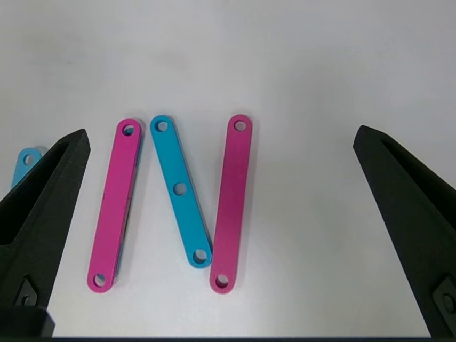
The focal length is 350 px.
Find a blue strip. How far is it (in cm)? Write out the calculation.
Location: (165, 137)
Edges: (159, 116), (203, 267)
Size in the image = sqrt((203 - 159)^2 + (267 - 116)^2) = 157 px
Real size: about 11.6 cm
Distance from the camera = focal length * real size / size in the image = 350 * 11.6 / 157 = 25.9 cm
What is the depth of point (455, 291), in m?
0.078
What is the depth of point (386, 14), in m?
0.259
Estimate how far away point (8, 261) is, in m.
0.075
